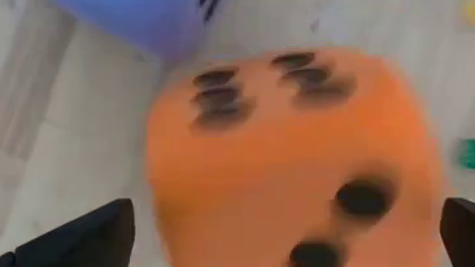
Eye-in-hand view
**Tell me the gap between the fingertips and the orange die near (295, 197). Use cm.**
Around 0.5 cm

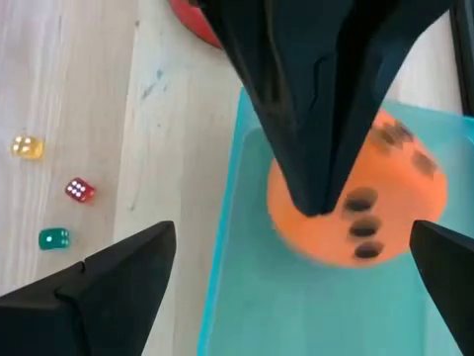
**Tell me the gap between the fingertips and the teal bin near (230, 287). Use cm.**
Around 14.6 cm

